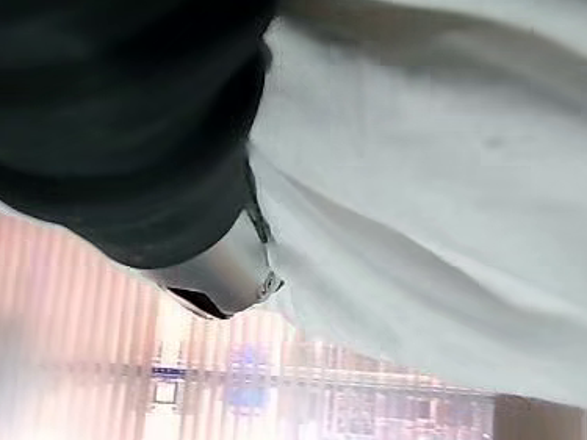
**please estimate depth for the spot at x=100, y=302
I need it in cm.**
173.7 centimetres from the camera.

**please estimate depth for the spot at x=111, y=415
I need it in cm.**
157.7 centimetres from the camera.

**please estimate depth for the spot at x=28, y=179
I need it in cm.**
10.0 centimetres from the camera.

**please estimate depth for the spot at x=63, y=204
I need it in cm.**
10.3 centimetres from the camera.

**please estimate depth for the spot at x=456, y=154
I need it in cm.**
9.1 centimetres from the camera.

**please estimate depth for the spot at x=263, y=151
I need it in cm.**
11.5 centimetres from the camera.

